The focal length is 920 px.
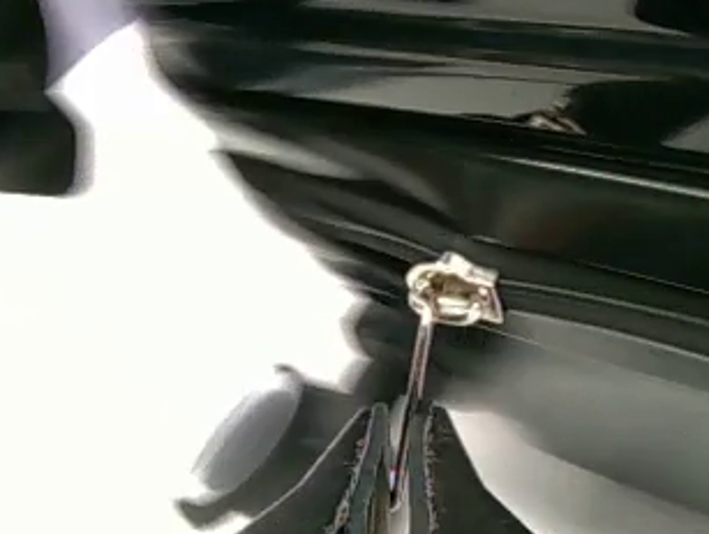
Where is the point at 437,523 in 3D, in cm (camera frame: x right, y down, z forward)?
(0.9, 2.7, 9.5)

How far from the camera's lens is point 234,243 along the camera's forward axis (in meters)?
0.40

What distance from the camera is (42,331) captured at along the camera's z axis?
0.43m

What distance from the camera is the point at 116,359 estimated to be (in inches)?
15.45

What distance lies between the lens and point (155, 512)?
325 millimetres

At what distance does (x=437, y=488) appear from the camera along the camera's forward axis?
4.18 inches

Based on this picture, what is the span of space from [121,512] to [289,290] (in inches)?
4.07

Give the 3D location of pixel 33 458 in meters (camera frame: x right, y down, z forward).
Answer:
(-0.130, 0.078, 0.378)

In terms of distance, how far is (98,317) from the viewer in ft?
1.37

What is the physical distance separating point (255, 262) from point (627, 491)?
0.643 feet

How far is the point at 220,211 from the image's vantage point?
0.42 metres

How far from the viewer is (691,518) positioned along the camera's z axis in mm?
227

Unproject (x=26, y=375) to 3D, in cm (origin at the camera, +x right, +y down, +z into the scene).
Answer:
(-14.6, 4.9, 41.8)

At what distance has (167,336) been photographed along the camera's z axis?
0.38 m
